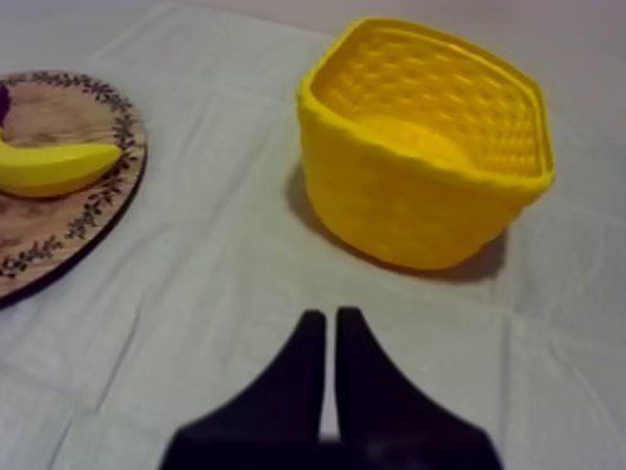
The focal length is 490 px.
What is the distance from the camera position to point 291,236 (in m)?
0.357

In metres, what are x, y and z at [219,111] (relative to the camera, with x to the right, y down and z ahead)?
(-0.090, -0.117, 0.447)

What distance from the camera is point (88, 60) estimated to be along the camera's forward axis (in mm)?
480

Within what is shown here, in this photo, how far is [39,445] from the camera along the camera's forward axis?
8.68 inches

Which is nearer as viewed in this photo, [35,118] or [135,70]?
[35,118]

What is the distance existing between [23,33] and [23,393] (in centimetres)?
49.0

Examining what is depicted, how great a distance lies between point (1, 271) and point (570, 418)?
402 mm

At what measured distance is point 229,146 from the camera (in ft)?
1.356

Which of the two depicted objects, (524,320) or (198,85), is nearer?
(524,320)

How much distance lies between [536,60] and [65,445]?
25.27 inches

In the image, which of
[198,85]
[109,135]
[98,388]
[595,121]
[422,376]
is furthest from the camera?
[595,121]

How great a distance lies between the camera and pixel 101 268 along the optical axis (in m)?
0.308

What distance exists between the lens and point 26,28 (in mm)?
520

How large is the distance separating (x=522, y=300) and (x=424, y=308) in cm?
8.8

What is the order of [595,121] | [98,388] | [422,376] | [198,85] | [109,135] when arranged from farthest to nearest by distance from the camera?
[595,121]
[198,85]
[109,135]
[422,376]
[98,388]

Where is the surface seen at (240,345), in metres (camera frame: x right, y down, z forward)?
(-0.045, 0.067, 0.290)

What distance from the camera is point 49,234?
30.8cm

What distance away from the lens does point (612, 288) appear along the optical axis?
15.08 inches

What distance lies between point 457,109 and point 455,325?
0.228 m

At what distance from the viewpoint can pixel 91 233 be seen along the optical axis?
12.26 inches

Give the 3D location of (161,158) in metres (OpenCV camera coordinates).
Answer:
(-0.127, -0.064, 0.391)

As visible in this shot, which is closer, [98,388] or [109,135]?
[98,388]

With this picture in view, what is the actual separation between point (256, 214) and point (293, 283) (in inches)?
2.63
